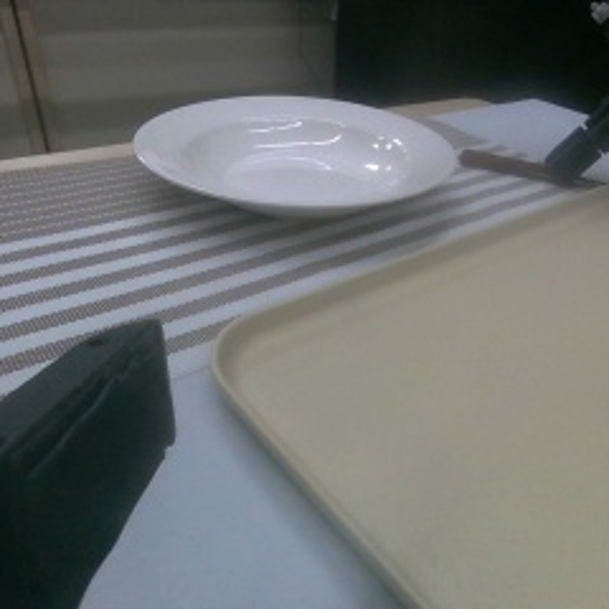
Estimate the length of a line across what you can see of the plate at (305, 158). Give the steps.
Actual size ≈ 20.2 cm
Edge pixels: (140, 157), (455, 157)
Apparent size = 455 - 140 = 315 px
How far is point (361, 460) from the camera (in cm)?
19.5
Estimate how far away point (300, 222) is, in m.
0.351
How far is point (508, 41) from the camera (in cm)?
118.1
